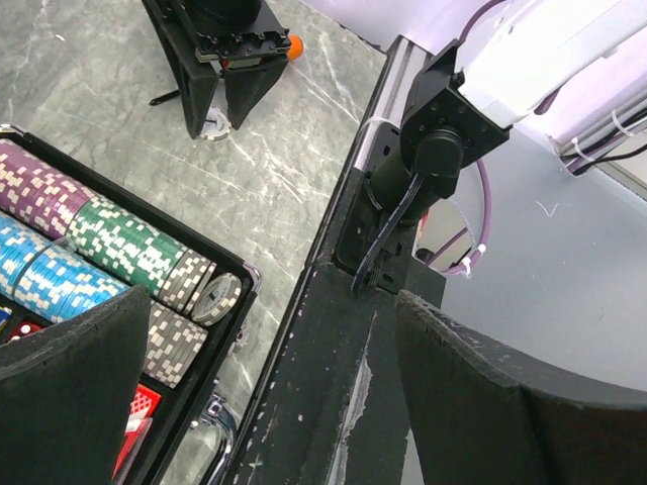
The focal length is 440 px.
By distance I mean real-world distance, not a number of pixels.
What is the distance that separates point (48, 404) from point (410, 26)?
0.634 metres

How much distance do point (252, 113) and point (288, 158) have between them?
5.8cm

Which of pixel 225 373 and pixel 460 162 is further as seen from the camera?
pixel 460 162

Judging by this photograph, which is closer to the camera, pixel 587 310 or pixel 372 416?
pixel 372 416

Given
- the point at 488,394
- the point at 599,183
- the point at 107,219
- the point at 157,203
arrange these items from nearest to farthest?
the point at 488,394 → the point at 107,219 → the point at 157,203 → the point at 599,183

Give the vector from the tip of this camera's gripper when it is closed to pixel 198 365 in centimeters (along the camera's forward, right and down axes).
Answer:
(10.6, -5.7, 5.5)

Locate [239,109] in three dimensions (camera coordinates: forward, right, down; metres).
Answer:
(0.381, -0.075, -0.117)

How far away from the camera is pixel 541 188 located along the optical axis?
1.896ft

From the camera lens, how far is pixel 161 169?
349mm

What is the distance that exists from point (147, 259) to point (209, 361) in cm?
7.4

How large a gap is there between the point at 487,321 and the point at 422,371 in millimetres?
338

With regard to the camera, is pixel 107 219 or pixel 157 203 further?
pixel 157 203

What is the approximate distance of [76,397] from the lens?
0.091 metres

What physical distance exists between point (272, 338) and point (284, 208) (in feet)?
0.392

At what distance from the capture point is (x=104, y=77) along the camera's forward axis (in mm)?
365

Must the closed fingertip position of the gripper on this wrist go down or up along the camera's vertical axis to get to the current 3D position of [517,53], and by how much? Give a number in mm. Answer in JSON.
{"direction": "up", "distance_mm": 134}

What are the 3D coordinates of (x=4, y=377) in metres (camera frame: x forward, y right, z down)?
(0.068, -0.053, 0.023)

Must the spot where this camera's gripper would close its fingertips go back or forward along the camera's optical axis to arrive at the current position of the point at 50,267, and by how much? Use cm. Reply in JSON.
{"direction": "forward", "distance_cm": 8.4}

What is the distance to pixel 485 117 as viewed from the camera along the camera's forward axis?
1.017 feet

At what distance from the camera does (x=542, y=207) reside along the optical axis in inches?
22.04

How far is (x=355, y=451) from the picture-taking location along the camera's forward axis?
309 millimetres

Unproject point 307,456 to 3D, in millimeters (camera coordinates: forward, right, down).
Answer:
(297, -11, 146)

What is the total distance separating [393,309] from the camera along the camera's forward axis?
0.381 meters

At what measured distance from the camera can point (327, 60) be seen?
0.514m

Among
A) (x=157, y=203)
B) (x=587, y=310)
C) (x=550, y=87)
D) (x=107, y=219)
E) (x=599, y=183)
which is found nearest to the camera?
(x=107, y=219)

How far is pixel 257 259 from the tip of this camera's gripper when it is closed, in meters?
0.206

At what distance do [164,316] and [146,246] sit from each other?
0.047 m
